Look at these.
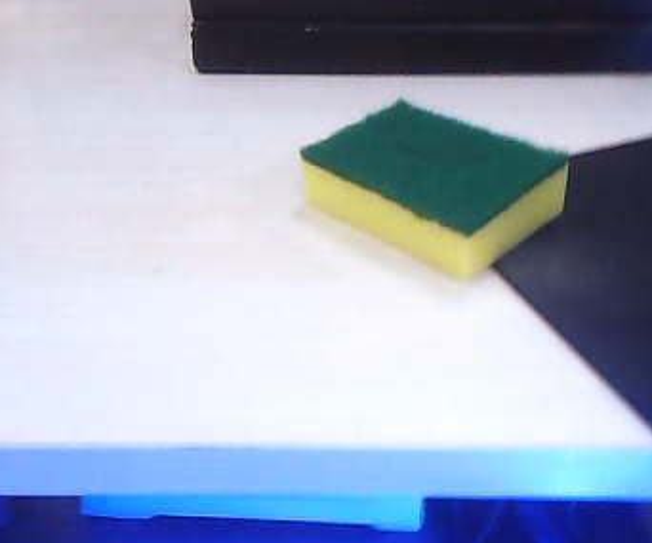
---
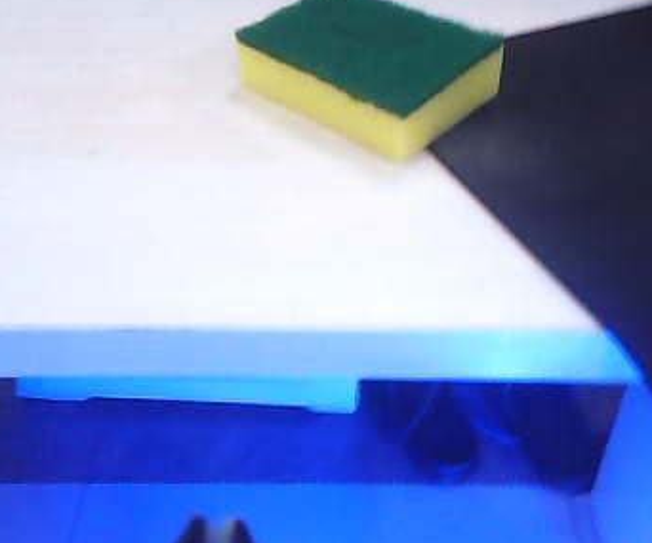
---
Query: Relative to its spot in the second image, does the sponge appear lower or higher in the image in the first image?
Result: lower
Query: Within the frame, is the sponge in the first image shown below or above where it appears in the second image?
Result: below
